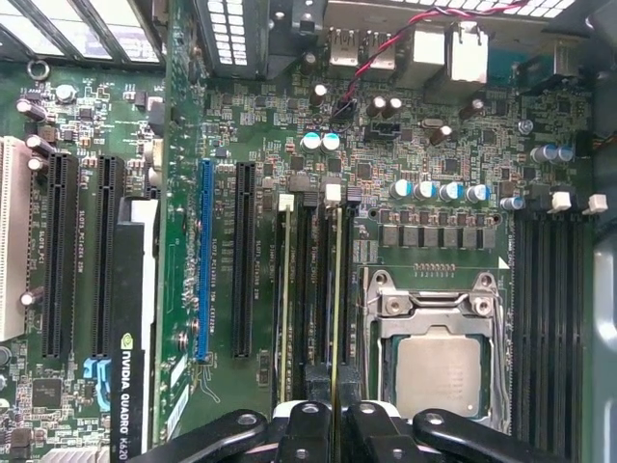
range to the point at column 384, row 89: 19.2 cm
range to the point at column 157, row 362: 11.0 cm
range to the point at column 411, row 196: 19.3 cm
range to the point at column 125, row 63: 17.3 cm
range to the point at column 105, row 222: 17.0 cm
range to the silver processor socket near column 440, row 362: 18.6 cm
